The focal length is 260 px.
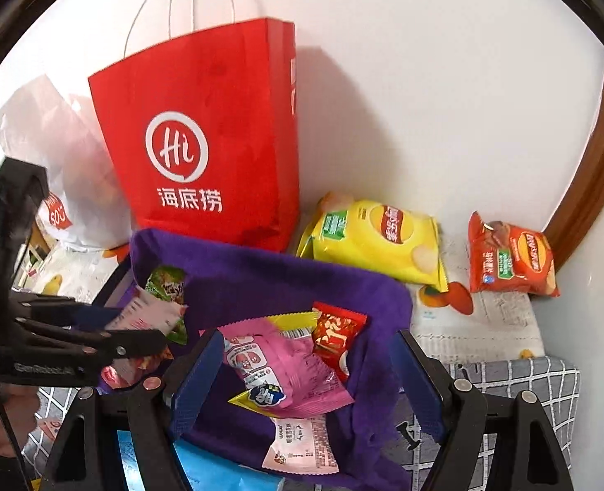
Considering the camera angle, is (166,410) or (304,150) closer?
(166,410)

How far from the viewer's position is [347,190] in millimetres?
359

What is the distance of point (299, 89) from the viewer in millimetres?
271

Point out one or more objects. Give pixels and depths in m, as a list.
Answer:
- orange chip bag (509, 260): 0.272 m
- yellow chip bag (373, 240): 0.292 m
- pale pink packet (303, 442): 0.146 m
- red packet (336, 331): 0.225 m
- purple cloth (286, 281): 0.282 m
- red paper bag (204, 149): 0.225 m

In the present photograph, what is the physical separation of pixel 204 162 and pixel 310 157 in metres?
0.152

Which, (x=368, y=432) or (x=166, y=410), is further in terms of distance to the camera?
(x=368, y=432)

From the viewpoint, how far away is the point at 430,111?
0.838ft

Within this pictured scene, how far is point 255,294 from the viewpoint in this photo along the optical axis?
27.7 cm

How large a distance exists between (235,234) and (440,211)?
29.9 centimetres

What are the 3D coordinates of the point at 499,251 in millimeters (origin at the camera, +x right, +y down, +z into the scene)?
(276, 3, 279)

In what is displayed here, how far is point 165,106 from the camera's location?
0.195 m

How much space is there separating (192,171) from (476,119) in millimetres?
349

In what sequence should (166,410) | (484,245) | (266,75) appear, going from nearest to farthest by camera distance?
(166,410) → (266,75) → (484,245)

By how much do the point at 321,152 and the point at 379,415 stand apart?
30.7 cm

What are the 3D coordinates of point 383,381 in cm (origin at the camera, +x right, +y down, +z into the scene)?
(6.8, 11.1, 18.1)

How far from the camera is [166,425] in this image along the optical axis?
5.3cm

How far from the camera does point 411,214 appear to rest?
0.324 m

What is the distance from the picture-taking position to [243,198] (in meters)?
0.256
